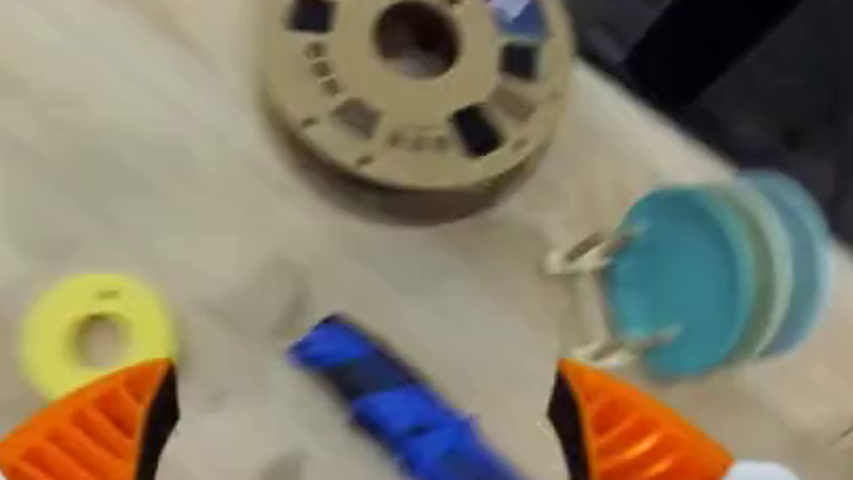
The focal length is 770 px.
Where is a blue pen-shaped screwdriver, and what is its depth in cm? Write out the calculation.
Position in the image: (430, 445)
Edge pixels: (409, 475), (465, 415)
Span in pixels = sqrt((465 - 409)^2 + (475 - 415)^2) = 82 px
Physical span: about 5.0 cm
Distance = focal length * physical span / span in pixels = 770 * 5.0 / 82 = 47.0 cm
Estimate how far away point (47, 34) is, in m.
0.521
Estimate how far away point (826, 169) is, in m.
1.534
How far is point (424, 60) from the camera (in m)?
0.509
